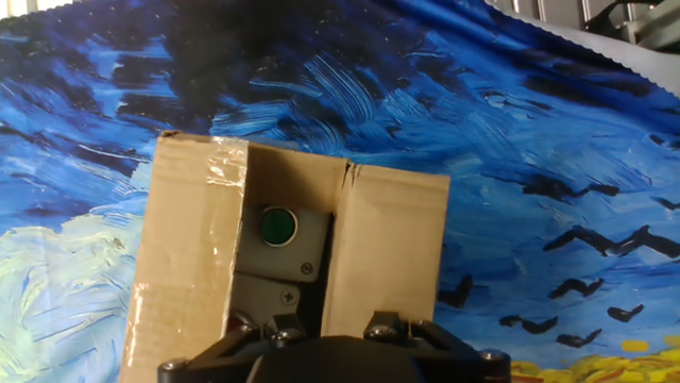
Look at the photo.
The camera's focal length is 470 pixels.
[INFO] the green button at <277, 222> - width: 0.025 m
